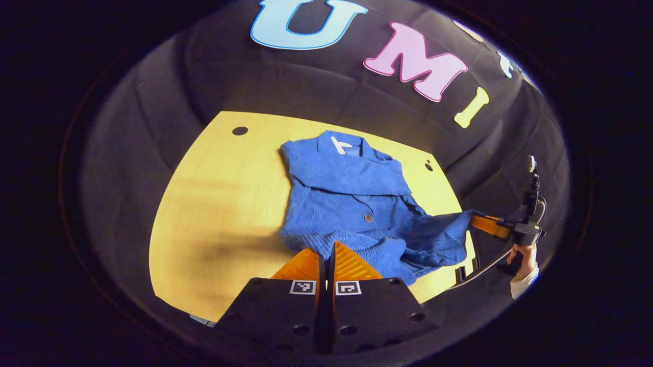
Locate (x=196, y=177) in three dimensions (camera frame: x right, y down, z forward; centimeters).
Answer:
(-36.6, -3.4, 35.6)

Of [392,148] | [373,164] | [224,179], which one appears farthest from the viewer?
[392,148]

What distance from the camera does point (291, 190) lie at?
0.410 meters

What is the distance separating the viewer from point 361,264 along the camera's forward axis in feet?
0.329

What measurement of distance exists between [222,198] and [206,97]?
471mm

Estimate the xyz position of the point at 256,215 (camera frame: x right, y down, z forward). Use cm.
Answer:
(-15.7, 7.2, 34.4)

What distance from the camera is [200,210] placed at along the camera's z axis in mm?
310

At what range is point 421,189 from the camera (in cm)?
59.4

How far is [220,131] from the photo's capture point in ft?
1.486

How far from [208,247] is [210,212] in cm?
9.8

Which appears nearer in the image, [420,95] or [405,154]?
[420,95]

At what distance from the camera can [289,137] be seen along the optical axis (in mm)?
522

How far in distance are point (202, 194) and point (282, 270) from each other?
381 mm

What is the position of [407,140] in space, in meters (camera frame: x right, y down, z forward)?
(0.401, -0.260, 0.689)

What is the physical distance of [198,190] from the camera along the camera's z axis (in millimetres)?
339

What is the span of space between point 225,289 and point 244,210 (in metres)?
0.213

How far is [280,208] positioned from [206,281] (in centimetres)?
26.9

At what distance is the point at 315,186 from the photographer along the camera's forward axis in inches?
16.38

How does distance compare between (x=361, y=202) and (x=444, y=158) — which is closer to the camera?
(x=361, y=202)

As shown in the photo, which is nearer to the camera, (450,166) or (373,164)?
(373,164)

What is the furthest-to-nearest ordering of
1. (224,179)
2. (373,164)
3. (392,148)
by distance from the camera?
(392,148), (373,164), (224,179)

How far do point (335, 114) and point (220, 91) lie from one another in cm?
46.4

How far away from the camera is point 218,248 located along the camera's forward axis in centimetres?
27.1
